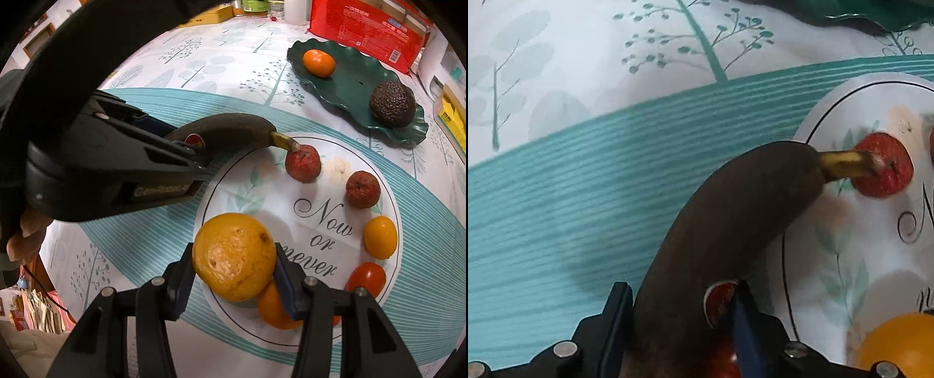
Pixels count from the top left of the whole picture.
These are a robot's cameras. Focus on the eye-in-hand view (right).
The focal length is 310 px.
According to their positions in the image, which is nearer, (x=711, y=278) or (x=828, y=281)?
(x=711, y=278)

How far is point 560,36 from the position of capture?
161 millimetres

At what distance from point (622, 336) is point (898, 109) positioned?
17.8 centimetres

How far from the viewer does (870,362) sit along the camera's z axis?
93mm

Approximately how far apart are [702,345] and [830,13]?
168 mm

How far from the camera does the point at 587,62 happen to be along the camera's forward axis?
156 mm

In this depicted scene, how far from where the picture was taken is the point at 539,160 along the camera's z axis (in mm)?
143

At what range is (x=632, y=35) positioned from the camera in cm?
15.9

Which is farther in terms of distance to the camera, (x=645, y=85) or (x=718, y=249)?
(x=645, y=85)

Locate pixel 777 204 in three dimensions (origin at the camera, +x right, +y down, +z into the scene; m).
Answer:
(0.026, 0.005, 0.106)

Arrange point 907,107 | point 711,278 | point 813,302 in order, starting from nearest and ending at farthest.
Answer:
point 711,278 < point 813,302 < point 907,107

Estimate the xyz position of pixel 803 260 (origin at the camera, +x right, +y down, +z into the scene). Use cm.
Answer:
(4.6, 3.1, 13.2)

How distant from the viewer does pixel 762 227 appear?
0.10 m

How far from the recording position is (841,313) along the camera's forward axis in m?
0.13

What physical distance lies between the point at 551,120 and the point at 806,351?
15.3 centimetres

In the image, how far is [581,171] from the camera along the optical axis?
0.14 metres

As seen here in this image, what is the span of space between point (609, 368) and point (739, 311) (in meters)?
0.05

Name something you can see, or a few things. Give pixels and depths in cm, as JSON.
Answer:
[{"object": "red lychee", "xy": [886, 175], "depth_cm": 12.0}]
